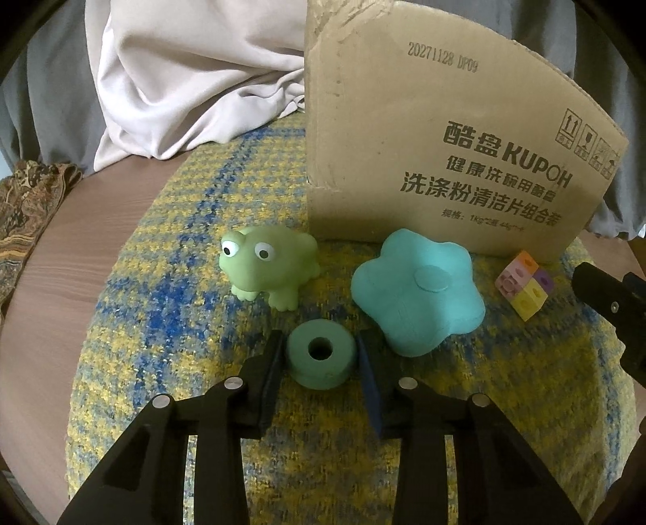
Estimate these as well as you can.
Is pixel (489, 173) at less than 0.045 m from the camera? No.
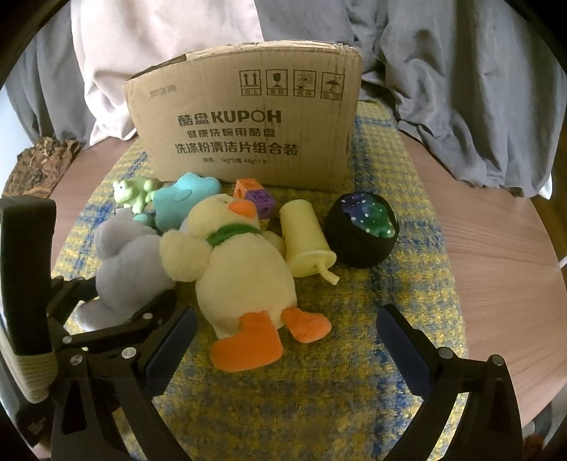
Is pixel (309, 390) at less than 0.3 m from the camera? Yes.
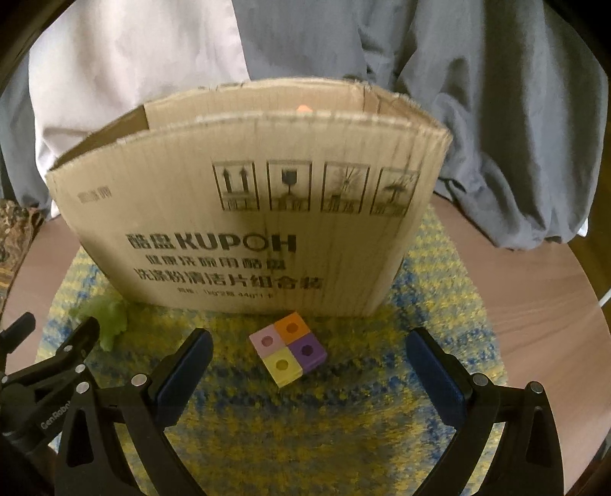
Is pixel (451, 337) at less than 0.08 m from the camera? No.
